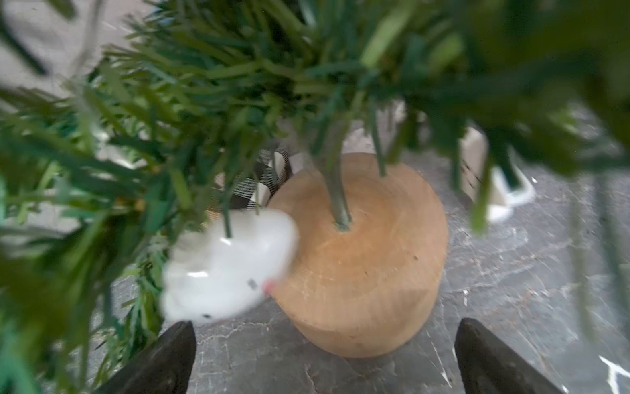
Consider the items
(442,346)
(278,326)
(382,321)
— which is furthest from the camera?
(278,326)

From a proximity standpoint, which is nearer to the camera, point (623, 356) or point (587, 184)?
point (623, 356)

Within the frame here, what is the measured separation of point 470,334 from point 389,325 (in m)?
0.046

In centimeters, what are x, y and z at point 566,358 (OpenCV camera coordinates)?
(12.7, 7.6, 13.3)

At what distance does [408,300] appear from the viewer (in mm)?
128

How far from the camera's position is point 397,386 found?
144mm

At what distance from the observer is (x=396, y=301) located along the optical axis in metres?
0.128

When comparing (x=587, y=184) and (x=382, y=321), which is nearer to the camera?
(x=382, y=321)

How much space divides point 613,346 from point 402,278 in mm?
112

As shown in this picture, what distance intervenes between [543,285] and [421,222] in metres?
0.086

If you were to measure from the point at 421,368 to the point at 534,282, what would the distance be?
0.276 feet

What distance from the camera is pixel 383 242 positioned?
0.143 meters

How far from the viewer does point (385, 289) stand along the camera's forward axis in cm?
13.1

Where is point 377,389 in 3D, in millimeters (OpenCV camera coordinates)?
(34, 96, 145)

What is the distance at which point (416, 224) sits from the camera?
0.472ft

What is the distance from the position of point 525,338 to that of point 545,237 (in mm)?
66

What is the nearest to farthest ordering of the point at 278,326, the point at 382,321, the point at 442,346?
the point at 382,321 → the point at 442,346 → the point at 278,326

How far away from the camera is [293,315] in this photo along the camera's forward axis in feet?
0.444

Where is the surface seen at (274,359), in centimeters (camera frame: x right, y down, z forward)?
(-2.4, 9.1, 16.6)

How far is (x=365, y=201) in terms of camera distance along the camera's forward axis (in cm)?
15.9

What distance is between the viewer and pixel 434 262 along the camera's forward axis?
13.3 cm

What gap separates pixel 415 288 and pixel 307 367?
0.079 metres
